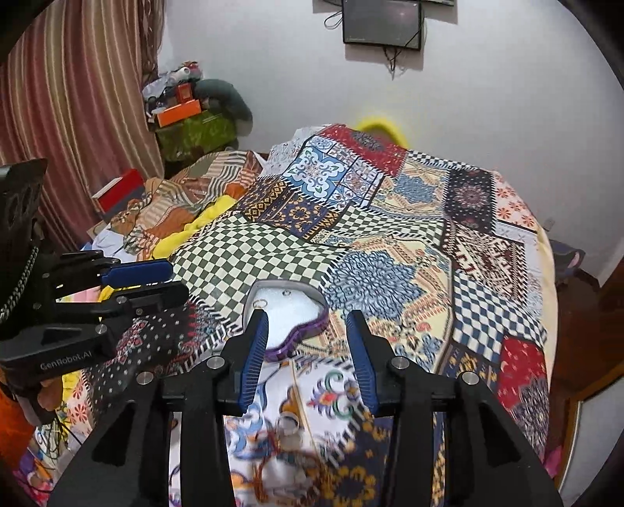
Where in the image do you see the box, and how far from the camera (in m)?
(289, 312), 0.272 m

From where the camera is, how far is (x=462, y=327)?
22.6 centimetres

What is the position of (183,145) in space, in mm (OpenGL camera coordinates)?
(-787, 731, -1308)

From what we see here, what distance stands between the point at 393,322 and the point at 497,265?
0.325m

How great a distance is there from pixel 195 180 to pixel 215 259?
77.0 centimetres

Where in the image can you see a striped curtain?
(78, 98)

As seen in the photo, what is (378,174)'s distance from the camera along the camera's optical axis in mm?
572

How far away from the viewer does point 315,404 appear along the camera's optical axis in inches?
7.37

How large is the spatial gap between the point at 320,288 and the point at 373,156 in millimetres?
462

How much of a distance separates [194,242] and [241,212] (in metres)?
0.112

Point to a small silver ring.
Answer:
(288, 293)

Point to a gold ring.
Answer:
(260, 302)

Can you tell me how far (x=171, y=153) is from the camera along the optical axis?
1411 mm

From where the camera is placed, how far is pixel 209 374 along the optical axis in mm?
71

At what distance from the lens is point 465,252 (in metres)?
0.352

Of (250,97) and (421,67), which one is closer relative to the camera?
(421,67)

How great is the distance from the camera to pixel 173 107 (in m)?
1.080

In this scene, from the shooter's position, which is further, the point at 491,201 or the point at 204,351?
the point at 491,201

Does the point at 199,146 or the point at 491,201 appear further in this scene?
the point at 199,146

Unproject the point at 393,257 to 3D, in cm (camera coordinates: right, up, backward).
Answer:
(13.2, 0.1, -34.0)

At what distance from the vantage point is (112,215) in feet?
2.719
